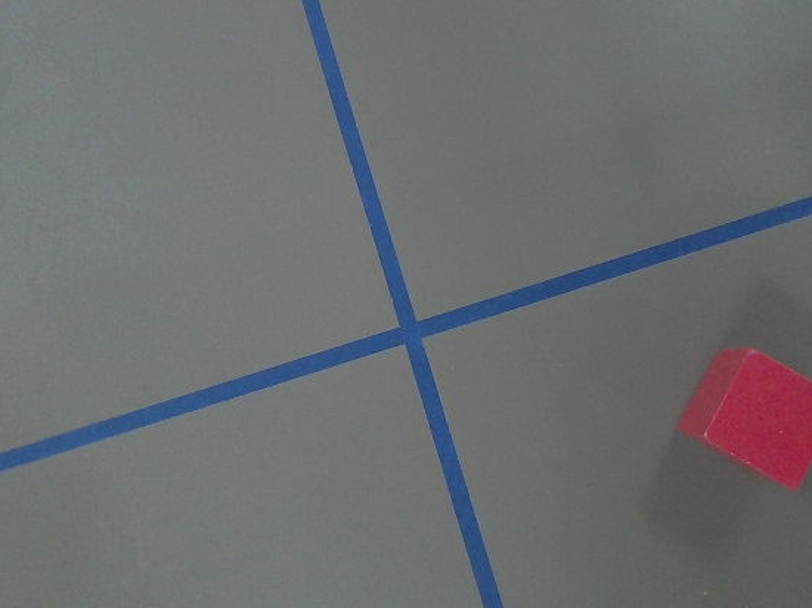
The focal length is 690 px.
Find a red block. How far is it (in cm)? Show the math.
Position in the image: (753, 409)
Opposite edges: (736, 459), (786, 367)
Apparent size = sqrt((786 - 736)**2 + (459 - 367)**2) = 105 px
True size ~ 5.1 cm
Distance = focal length * true size / apparent size = 690 * 5.1 / 105 = 33.5 cm
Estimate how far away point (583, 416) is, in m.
0.382
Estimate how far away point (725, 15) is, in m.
0.409
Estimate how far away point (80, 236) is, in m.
0.406
